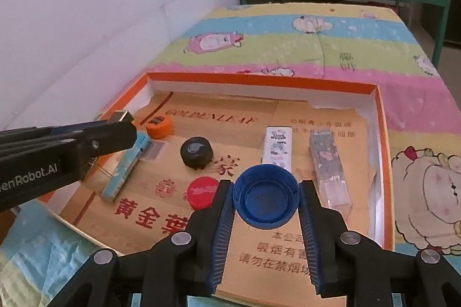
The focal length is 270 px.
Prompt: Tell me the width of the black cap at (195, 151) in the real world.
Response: About 0.029 m.

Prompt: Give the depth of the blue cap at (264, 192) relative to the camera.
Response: About 0.116 m.

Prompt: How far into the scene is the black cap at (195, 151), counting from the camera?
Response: About 0.232 m.

